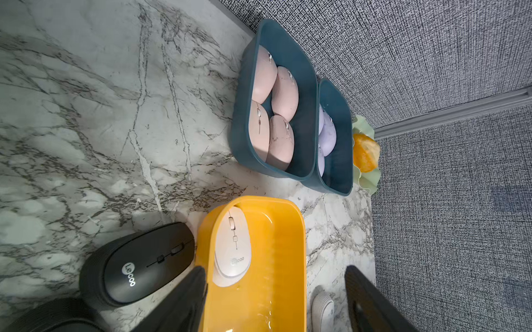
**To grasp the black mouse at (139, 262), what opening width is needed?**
5.7 centimeters

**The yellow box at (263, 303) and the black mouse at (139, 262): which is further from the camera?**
The yellow box

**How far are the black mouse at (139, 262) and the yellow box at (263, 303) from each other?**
20.7 centimeters

